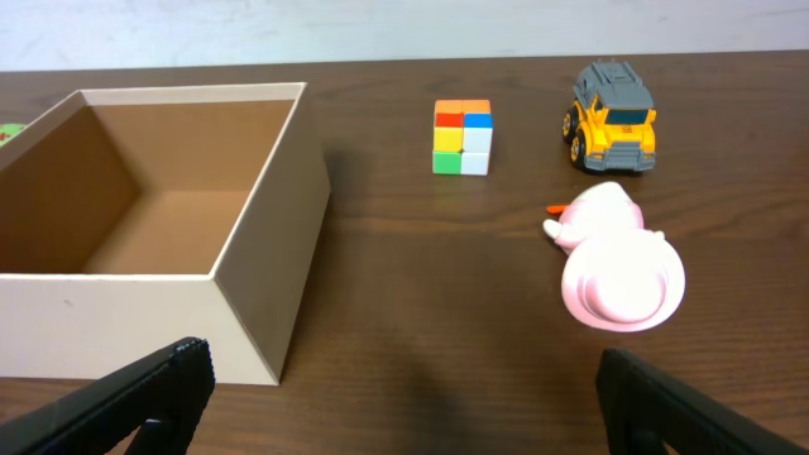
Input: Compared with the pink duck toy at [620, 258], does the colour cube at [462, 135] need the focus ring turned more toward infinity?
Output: yes
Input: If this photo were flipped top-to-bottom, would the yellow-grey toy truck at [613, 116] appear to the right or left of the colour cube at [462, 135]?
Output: right
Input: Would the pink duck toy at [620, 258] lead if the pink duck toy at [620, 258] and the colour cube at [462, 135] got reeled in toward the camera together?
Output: yes
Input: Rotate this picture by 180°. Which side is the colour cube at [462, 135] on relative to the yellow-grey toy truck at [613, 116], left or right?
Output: right
